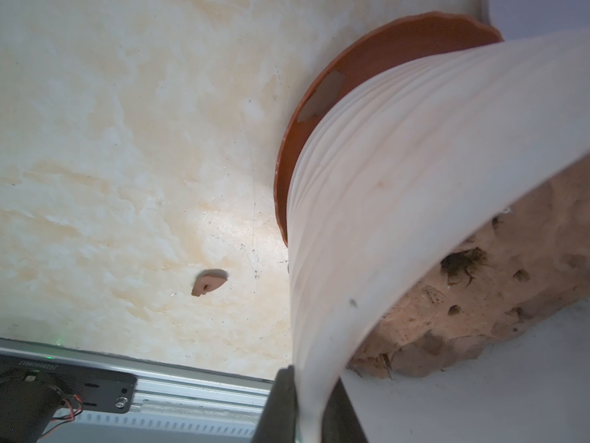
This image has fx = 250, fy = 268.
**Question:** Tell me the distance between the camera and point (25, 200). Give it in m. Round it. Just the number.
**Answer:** 0.20

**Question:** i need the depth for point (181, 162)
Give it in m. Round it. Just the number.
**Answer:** 0.20

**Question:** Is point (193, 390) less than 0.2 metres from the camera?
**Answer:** no

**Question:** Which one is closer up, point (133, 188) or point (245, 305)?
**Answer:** point (133, 188)

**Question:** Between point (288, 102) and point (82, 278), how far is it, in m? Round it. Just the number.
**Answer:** 0.25

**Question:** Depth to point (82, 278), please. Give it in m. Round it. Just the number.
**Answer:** 0.24

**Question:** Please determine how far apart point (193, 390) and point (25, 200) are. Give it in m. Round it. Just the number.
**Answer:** 0.29

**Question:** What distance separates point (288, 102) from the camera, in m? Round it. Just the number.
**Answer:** 0.18

